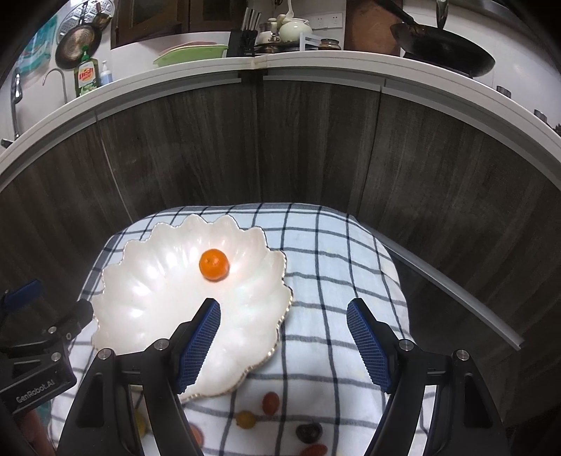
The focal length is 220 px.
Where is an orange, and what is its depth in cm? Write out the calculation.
Location: (213, 263)
Edges: (208, 250), (220, 280)
Size in pixels = sqrt((220 - 208)^2 + (280 - 250)^2) = 32 px
Actual size: about 4.8 cm
Depth = focal length * actual size / size in pixels = 220 * 4.8 / 32 = 33.0 cm
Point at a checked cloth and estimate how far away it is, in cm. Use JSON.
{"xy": [316, 371], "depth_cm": 22.6}
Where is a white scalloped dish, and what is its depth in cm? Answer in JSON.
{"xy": [156, 288], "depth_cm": 30.2}
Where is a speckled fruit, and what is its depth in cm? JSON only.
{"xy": [271, 401], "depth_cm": 19.0}
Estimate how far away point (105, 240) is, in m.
0.436
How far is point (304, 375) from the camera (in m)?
0.223
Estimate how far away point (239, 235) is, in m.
0.329
